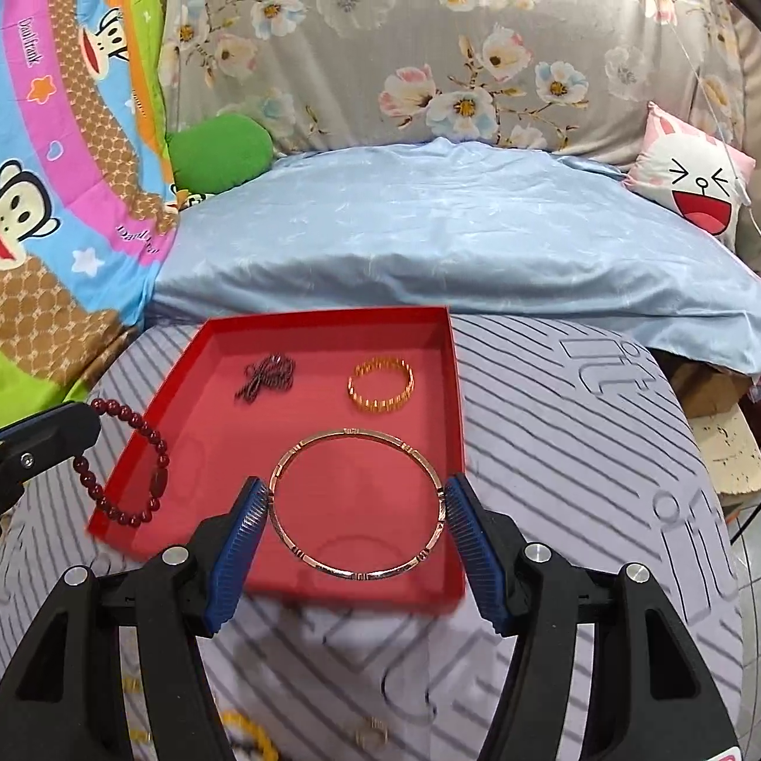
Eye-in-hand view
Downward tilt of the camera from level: 44°
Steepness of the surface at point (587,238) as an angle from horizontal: 0°
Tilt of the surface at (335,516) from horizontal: 2°
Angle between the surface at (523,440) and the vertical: 90°
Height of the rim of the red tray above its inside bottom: 1.7 in
